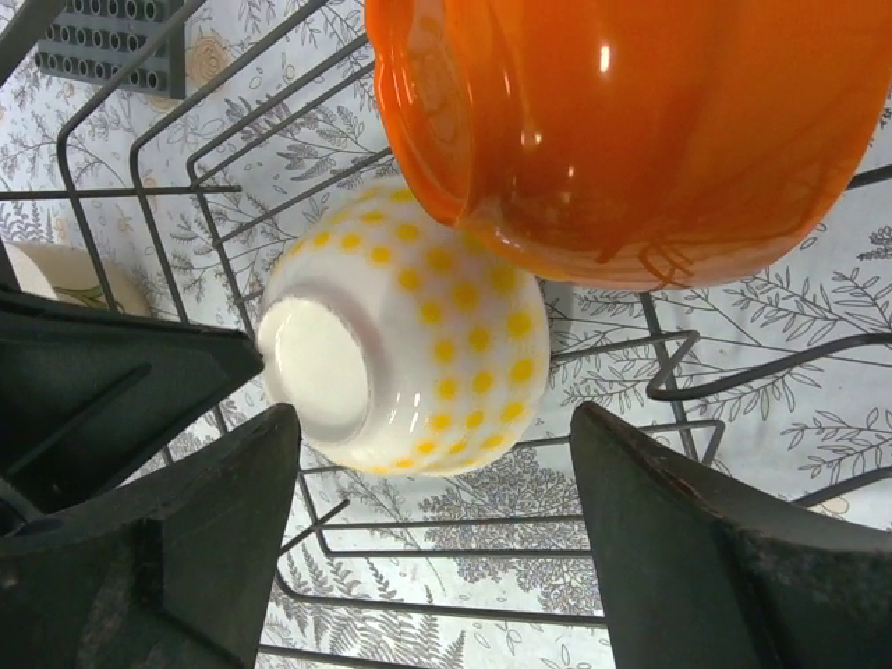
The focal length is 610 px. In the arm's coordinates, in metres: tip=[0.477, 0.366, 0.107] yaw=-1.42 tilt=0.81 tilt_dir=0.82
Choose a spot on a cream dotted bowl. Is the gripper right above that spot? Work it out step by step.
Cream dotted bowl: at (400, 340)
Spot straight below the gripper: (534, 357)
Gap right in the image ≈ -0.026 m
Gap up in the image ≈ 0.010 m
Image right, in the arm's axes = (cos(yaw), sin(yaw)) = (cos(-1.42), sin(-1.42)) = (0.150, -0.989)
Image up, in the arm's axes = (-sin(yaw), cos(yaw)) = (0.989, 0.150)
Move = gap right × image right + gap up × image up = -0.026 × (0.150, -0.989) + 0.010 × (0.989, 0.150) = (0.006, 0.027) m
Goal = tip + move = (0.477, 0.366) + (0.006, 0.027) = (0.483, 0.393) m
Length of the move = √(0.006² + 0.027²) = 0.028 m
Lined up (within 0.02 m)? 0.028 ≥ 0.02, so no
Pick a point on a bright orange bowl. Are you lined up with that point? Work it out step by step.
Bright orange bowl: at (630, 135)
Spot straight below the gripper: (534, 357)
Gap right in the image ≈ 0.048 m
Gap up in the image ≈ 0.063 m
Image right, in the arm's axes = (cos(yaw), sin(yaw)) = (cos(-1.42), sin(-1.42)) = (0.150, -0.989)
Image up, in the arm's axes = (-sin(yaw), cos(yaw)) = (0.989, 0.150)
Move = gap right × image right + gap up × image up = 0.048 × (0.150, -0.989) + 0.063 × (0.989, 0.150) = (0.070, -0.038) m
Goal = tip + move = (0.477, 0.366) + (0.070, -0.038) = (0.547, 0.328) m
Length of the move = √(0.070² + (-0.038)²) = 0.080 m
Lined up (within 0.02 m)? 0.080 ≥ 0.02, so no
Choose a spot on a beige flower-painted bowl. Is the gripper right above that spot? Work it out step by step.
Beige flower-painted bowl: at (52, 268)
Spot straight below the gripper: (534, 357)
Gap right in the image ≈ -0.272 m
Gap up in the image ≈ 0.011 m
Image right, in the arm's axes = (cos(yaw), sin(yaw)) = (cos(-1.42), sin(-1.42)) = (0.150, -0.989)
Image up, in the arm's axes = (-sin(yaw), cos(yaw)) = (0.989, 0.150)
Move = gap right × image right + gap up × image up = -0.272 × (0.150, -0.989) + 0.011 × (0.989, 0.150) = (-0.030, 0.271) m
Goal = tip + move = (0.477, 0.366) + (-0.030, 0.271) = (0.447, 0.637) m
Length of the move = √((-0.030)² + 0.271²) = 0.273 m
Lined up (within 0.02 m)? 0.273 ≥ 0.02, so no
